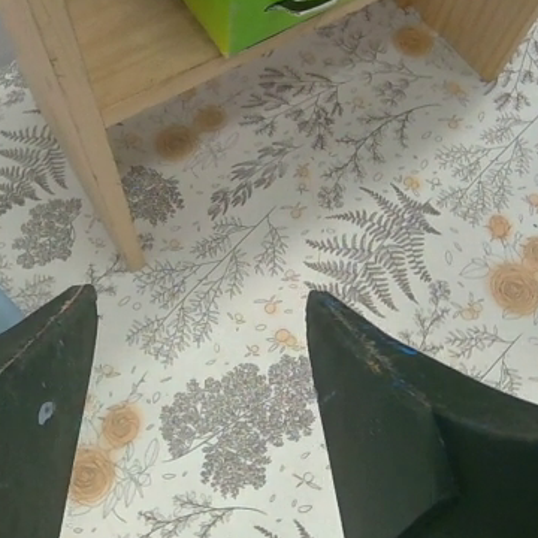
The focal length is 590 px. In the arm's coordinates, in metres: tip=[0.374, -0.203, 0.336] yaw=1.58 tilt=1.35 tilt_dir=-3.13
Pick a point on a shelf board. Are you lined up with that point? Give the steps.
Shelf board: pixel (145, 47)
Going straight down, the gripper lands at: (206, 451)
Gap right in the image ≈ -0.031 m
Gap up in the image ≈ 0.178 m
Image right, in the arm's axes = (cos(yaw), sin(yaw)) = (cos(1.58), sin(1.58)) = (-0.009, 1.000)
Image up, in the arm's axes = (-sin(yaw), cos(yaw)) = (-1.000, -0.009)
Move = gap right × image right + gap up × image up = -0.031 × (-0.009, 1.000) + 0.178 × (-1.000, -0.009) = (-0.178, -0.033) m
New position = tip + move = (0.374, -0.203) + (-0.178, -0.033) = (0.196, -0.236) m
Distance to move = √((-0.178)² + (-0.033)²) = 0.181 m
Lined up (within 0.02 m)? 0.181 ≥ 0.02, so no
